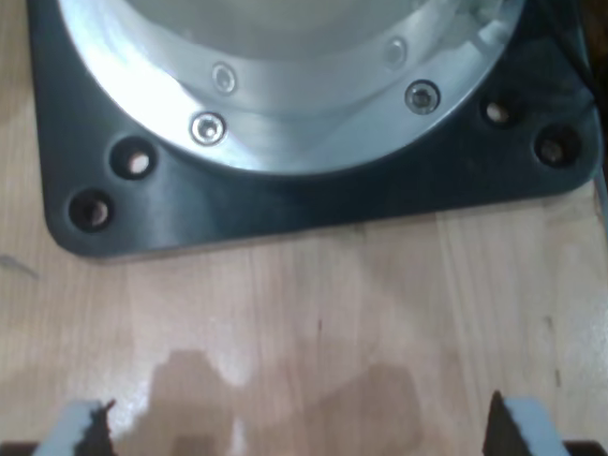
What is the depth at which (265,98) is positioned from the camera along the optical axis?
158 mm

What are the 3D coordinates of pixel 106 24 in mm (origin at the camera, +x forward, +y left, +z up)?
(166, 49, 51)

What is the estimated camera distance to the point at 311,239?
17.4 centimetres

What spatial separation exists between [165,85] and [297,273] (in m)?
0.06

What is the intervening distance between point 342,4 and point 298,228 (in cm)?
5.8

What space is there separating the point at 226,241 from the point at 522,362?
0.272ft

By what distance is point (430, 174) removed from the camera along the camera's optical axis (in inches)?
6.66

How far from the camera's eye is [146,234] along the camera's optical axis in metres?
0.17

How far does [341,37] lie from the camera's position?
0.473ft

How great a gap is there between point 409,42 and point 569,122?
0.163 feet

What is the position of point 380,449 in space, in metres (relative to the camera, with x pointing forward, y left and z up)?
(0.166, -0.019, -0.056)

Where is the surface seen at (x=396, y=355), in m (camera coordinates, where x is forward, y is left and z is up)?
(0.169, -0.024, -0.033)

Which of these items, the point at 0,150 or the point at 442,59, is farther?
the point at 0,150

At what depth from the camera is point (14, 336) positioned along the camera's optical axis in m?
0.17

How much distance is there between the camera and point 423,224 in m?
0.17

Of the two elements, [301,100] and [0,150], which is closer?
[301,100]

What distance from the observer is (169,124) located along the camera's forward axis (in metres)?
0.16

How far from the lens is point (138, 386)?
171 mm

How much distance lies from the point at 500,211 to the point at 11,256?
0.428 feet

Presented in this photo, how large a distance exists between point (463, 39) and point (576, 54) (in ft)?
0.09
